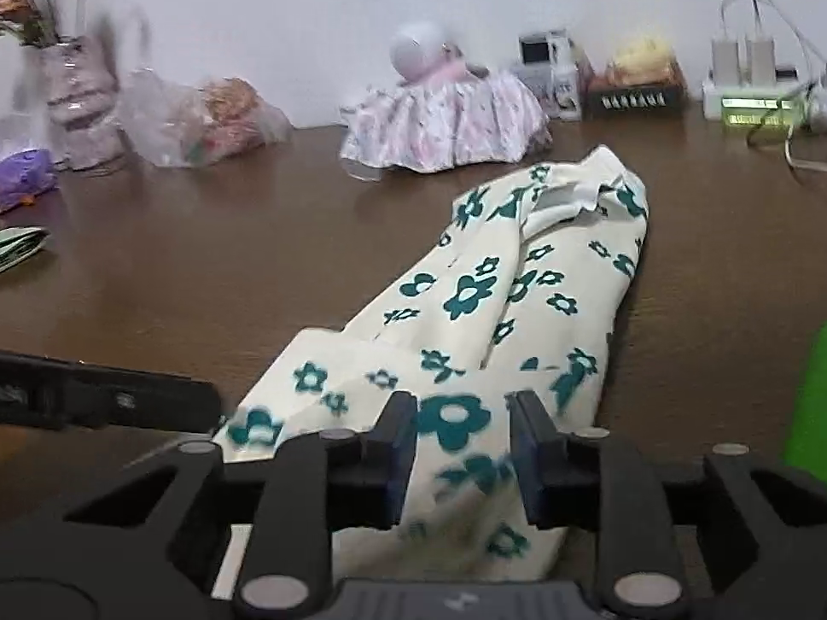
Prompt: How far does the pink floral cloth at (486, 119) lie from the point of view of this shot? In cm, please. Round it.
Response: Estimated at 60 centimeters.

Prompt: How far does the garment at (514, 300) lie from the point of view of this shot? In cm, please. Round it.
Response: Estimated at 29 centimeters.

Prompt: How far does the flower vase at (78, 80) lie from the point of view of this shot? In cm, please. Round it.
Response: Estimated at 97 centimeters.

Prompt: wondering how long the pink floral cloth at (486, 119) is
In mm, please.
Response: It comes to about 187 millimeters.

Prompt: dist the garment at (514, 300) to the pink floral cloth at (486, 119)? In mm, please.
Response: ~340 millimeters

